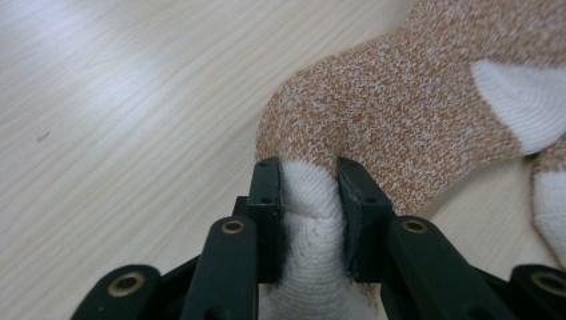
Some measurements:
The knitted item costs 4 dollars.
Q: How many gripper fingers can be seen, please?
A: Two
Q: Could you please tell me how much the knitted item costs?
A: The knitted item costs 4 dollars.
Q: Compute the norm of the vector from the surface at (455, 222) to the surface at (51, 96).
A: I get 0.263m.
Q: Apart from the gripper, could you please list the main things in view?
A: Brown-and-white knitted sock material, pale wood-grain surface
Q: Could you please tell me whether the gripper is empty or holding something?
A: Holding something
